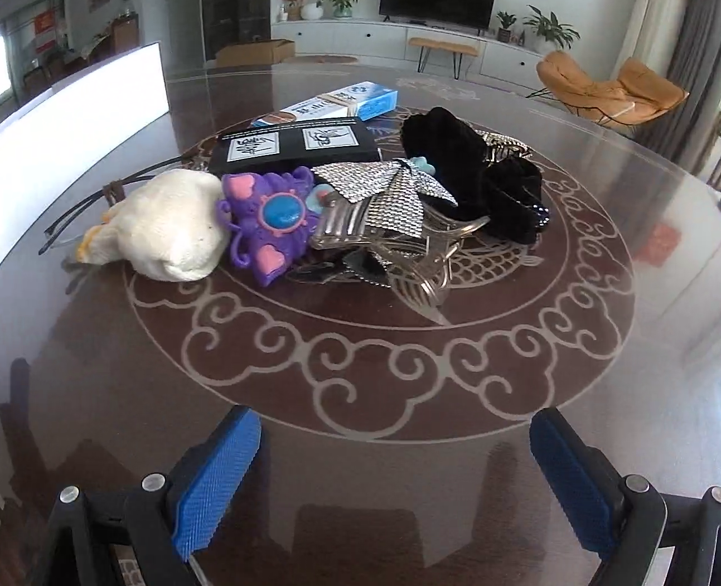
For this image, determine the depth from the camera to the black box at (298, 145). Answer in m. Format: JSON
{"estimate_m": 0.188}

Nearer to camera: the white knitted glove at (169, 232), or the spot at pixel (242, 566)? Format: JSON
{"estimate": "spot at pixel (242, 566)"}

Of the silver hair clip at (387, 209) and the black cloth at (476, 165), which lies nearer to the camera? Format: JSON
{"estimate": "silver hair clip"}

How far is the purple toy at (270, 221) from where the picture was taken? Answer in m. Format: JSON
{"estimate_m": 0.151}

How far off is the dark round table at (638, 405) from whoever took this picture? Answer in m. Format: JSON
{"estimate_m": 0.120}

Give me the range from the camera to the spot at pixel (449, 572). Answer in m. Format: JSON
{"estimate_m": 0.083}

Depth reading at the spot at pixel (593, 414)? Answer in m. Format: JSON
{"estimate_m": 0.119}

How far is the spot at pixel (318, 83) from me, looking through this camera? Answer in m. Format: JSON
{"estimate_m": 0.387}

